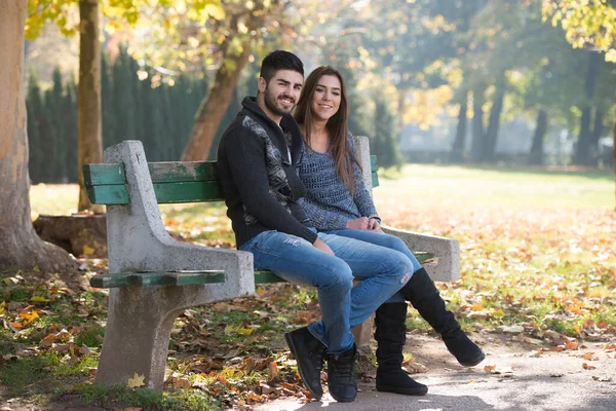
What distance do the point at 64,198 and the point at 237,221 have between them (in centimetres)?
2063

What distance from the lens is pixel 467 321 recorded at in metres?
11.3

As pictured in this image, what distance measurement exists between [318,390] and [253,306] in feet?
13.4

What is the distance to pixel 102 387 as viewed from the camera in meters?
7.02

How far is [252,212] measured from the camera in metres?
7.34

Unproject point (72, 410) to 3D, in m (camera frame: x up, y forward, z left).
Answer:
(-0.88, 6.66, 1.01)

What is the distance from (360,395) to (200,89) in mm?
37721

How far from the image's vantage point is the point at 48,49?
227 ft

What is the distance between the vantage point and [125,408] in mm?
6665

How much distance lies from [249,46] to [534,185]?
2234cm

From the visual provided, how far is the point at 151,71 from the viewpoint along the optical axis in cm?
4280

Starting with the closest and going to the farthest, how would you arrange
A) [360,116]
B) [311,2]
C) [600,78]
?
1. [311,2]
2. [360,116]
3. [600,78]

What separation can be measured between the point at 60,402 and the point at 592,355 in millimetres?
3581

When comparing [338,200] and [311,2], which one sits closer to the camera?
[338,200]

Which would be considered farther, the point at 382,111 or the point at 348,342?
the point at 382,111

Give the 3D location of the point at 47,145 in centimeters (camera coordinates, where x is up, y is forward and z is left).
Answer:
(148, 3819, 641)

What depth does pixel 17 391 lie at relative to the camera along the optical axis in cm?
722

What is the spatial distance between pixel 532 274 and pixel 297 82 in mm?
7194

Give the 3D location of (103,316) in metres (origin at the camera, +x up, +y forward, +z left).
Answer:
(-0.72, 10.06, 1.33)

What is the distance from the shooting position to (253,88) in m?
47.7

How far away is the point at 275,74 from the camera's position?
7.81 meters

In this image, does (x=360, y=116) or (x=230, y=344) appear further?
(x=360, y=116)

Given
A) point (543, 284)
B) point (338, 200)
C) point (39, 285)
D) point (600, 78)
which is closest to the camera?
point (338, 200)
